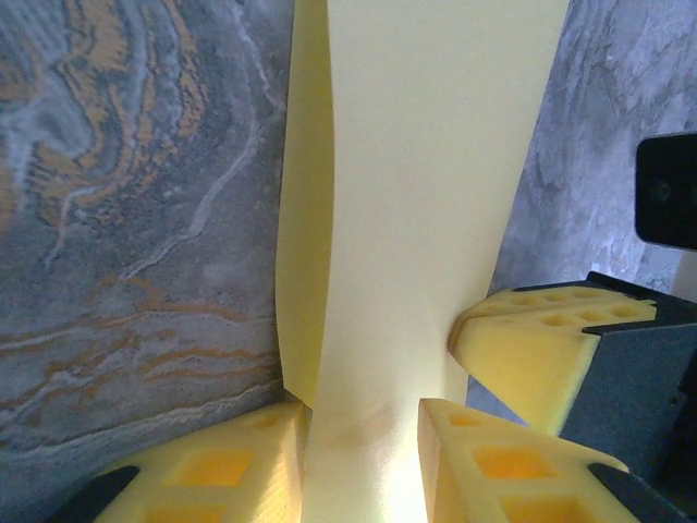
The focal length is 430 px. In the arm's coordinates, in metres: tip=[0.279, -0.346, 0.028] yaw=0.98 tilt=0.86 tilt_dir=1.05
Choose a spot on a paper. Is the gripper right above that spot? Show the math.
Paper: pixel (425, 184)
Going straight down, the gripper lands at: (321, 399)
Gap right in the picture ≈ 0.036 m
Gap up in the picture ≈ 0.045 m
Picture right, in the arm's axes = (cos(yaw), sin(yaw)) = (cos(0.98), sin(0.98)) = (0.557, 0.830)
Picture up, in the arm's axes = (-sin(yaw), cos(yaw)) = (-0.830, 0.557)
Move = gap right × picture right + gap up × picture up = 0.036 × (0.557, 0.830) + 0.045 × (-0.830, 0.557) = (-0.017, 0.055) m
Goal = tip + move = (0.279, -0.346) + (-0.017, 0.055) = (0.262, -0.291) m
Distance to move = √((-0.017)² + 0.055²) = 0.058 m
Lined up (within 0.02 m)? 0.058 ≥ 0.02, so no
